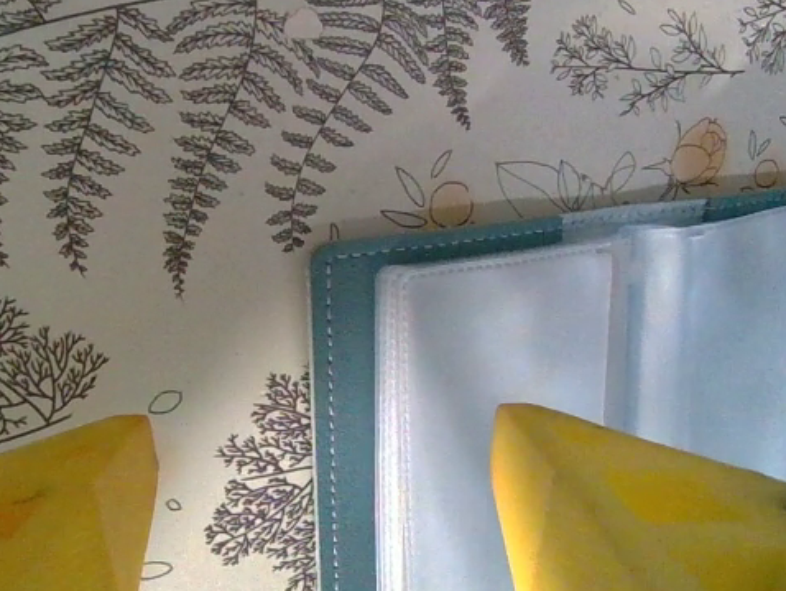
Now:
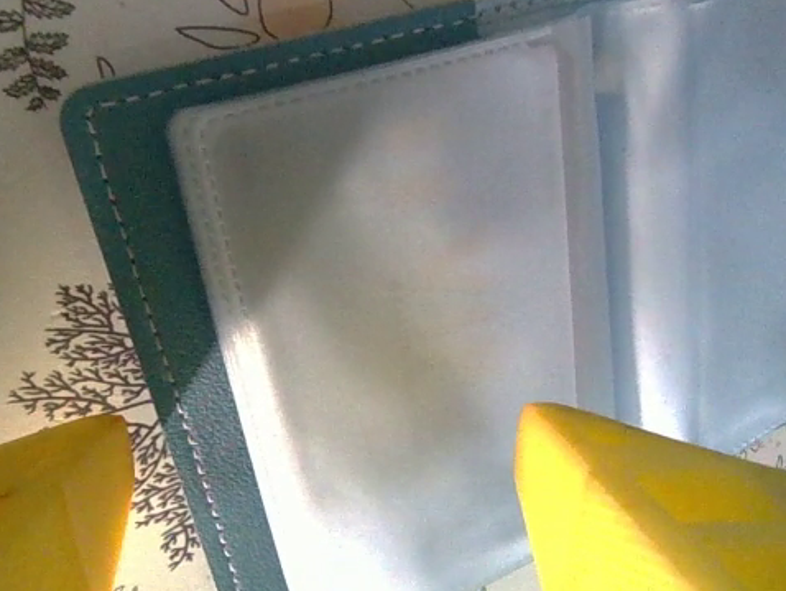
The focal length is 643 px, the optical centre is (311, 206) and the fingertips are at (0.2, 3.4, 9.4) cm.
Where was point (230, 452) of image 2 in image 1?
[359, 514]
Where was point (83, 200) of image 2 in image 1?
[311, 316]
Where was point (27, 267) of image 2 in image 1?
[254, 357]
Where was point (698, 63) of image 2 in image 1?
[692, 275]
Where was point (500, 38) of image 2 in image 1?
[580, 245]
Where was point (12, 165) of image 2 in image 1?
[264, 286]
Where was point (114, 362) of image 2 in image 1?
[290, 435]
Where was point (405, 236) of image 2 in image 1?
[508, 367]
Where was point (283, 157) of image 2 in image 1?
[446, 305]
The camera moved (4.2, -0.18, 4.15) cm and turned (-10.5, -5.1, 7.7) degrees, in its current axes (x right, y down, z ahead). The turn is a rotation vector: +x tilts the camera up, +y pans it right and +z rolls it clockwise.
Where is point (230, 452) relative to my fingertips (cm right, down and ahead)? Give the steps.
Match in image 1: (359, 514)
Lens distortion: small
With the camera's turn undone = (359, 514) rotated by (10.5, 5.1, -7.7) degrees = (443, 370)
Shift in x = 443 − 230 = 213 px
Pixels from centre = 443 − 311 = 132 px
Depth = (focal length × move right − pixels from centre × move ahead) / shift = (643 × 4.2 − 132 × 4.15) / 213 = (2700.6 − 547.8) / 213 = 2152.8 / 213 = 10.1 cm
Right of the camera = (x − centre x) × depth / focal length = (230 − 311) × 10.1 / 643 = -1.3 cm
Down from the camera = (y − centre y) × depth / focal length = (452 − 206) × 10.1 / 643 = 3.9 cm
Offset = (right, down, depth) − fingertips = (-1.3, 3.9, 10.1) − (0.2, 3.4, 9.4) = (-1.5, 0.5, 0.7) cm
Would closing now pinch that exact spot? yes
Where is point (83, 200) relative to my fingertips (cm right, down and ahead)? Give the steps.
Match in image 1: (311, 316)
Lens distortion: small
With the camera's turn undone = (311, 316) rotated by (10.5, 5.1, -7.7) degrees = (375, 193)
Shift in x = 375 − 83 = 292 px
Pixels from centre = 375 − 311 = 64 px
Depth = (focal length × move right − pixels from centre × move ahead) / shift = (643 × 4.2 − 64 × 4.15) / 292 = (2700.6 − 265.6) / 292 = 2435 / 292 = 8.3 cm
Right of the camera = (x − centre x) × depth / focal length = (83 − 311) × 8.3 / 643 = -2.9 cm
Down from the camera = (y − centre y) × depth / focal length = (200 − 206) × 8.3 / 643 = -0.1 cm
Offset = (right, down, depth) − fingertips = (-2.9, -0.1, 8.3) − (0.2, 3.4, 9.4) = (-3.1, -3.5, -1.1) cm
Would closing now pinch that exact spot? no
